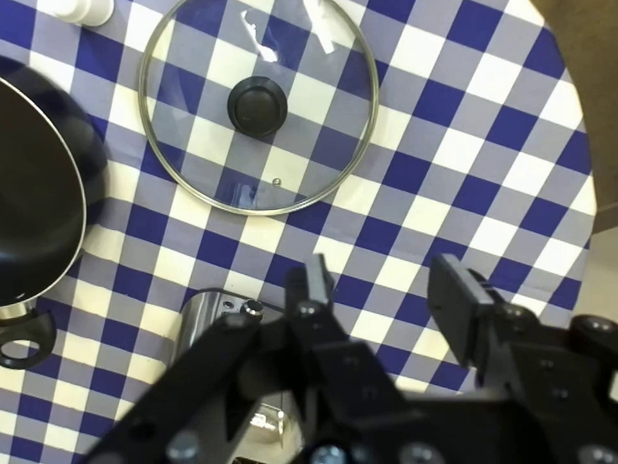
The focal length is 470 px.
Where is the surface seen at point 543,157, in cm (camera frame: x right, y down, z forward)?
(25.6, -8.1, 52.7)

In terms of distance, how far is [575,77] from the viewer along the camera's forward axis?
1.21 m

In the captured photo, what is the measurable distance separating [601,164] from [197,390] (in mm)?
1473

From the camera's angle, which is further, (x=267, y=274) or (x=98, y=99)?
(x=267, y=274)

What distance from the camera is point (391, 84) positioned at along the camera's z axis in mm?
494

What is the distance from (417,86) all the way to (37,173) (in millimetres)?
423

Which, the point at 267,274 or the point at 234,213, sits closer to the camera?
the point at 234,213

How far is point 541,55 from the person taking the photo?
19.20 inches

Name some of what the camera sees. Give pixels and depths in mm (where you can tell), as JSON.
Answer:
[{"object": "glass lid", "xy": [258, 109]}, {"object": "checked tablecloth", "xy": [449, 151], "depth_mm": 523}, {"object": "silver toaster", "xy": [202, 318]}]

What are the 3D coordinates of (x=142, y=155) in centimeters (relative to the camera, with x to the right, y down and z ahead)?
(-18.4, -8.4, 51.6)

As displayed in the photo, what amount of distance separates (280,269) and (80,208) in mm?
241

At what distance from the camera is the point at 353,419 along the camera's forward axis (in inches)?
3.28

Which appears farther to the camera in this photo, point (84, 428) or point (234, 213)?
point (84, 428)

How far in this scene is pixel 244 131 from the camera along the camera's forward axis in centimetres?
46.5

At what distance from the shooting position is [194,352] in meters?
0.10

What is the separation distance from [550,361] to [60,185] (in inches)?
21.15

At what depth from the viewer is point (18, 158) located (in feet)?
1.66

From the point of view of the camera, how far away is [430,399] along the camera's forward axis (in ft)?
0.32
